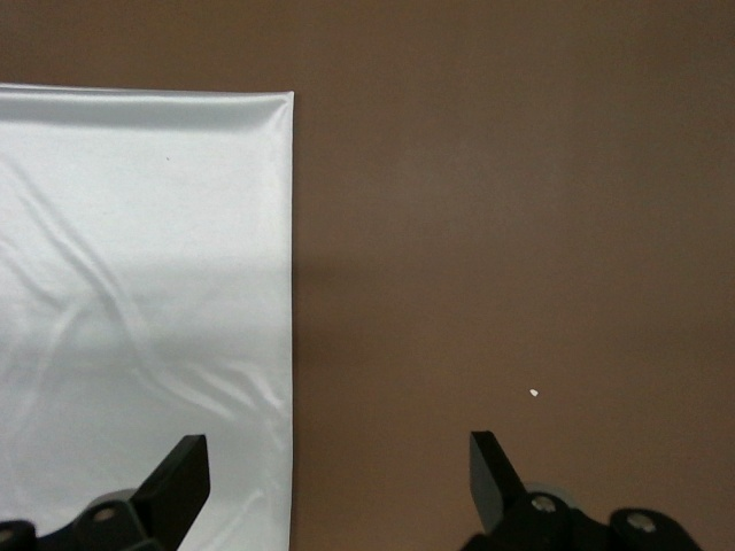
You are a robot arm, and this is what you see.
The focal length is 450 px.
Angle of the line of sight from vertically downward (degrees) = 6
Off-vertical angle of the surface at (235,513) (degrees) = 89
